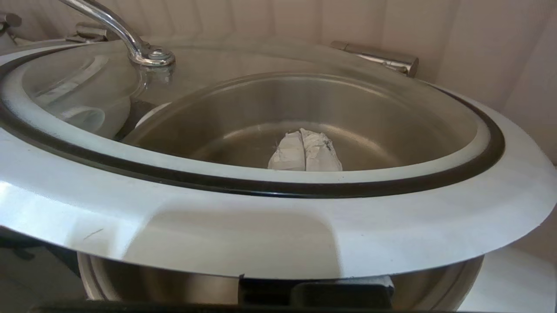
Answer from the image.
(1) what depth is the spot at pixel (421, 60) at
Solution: The depth is 331 mm.
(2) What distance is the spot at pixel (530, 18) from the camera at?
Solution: Estimated at 259 mm.
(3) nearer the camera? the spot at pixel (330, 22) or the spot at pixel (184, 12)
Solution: the spot at pixel (330, 22)
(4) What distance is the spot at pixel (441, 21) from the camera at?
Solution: Maybe 297 mm.
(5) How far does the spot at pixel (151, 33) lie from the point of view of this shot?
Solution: 565 mm from the camera.
